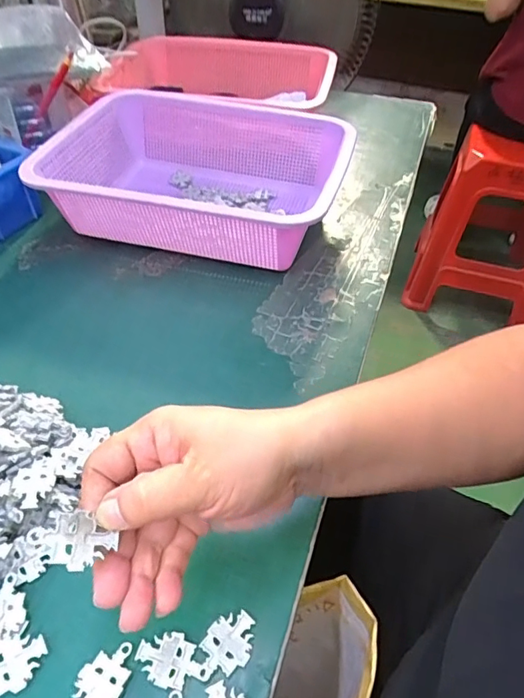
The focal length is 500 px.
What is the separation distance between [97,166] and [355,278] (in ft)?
1.04

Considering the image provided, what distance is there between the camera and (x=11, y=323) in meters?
0.45

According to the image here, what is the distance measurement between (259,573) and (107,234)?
36.6 cm

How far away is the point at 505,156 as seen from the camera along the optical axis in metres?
1.27

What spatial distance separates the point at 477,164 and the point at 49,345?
1221 mm

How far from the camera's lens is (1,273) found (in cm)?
49.5

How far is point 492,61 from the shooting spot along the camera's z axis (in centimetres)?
154.1

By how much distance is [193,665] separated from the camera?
0.26 m

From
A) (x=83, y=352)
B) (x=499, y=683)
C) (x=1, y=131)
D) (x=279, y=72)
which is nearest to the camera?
(x=499, y=683)

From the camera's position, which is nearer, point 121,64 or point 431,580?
point 431,580

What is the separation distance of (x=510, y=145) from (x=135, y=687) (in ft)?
4.73

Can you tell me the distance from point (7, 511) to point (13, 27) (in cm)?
61.1

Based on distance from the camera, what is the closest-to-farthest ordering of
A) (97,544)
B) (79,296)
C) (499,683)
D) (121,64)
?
(499,683) → (97,544) → (79,296) → (121,64)

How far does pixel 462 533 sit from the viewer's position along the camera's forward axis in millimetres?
456

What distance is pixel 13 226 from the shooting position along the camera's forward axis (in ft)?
1.75

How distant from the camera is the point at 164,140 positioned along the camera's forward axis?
1.949ft

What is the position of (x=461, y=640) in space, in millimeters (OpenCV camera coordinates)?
(82, 120, 204)

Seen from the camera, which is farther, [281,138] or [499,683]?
[281,138]

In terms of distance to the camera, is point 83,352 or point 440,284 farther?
point 440,284

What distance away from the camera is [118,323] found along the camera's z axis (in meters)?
0.45

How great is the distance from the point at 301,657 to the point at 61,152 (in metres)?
0.57

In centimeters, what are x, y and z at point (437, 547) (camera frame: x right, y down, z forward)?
(15.8, 18.0, 44.9)

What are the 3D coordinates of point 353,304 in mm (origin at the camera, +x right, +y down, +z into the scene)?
(86, -42, 468)
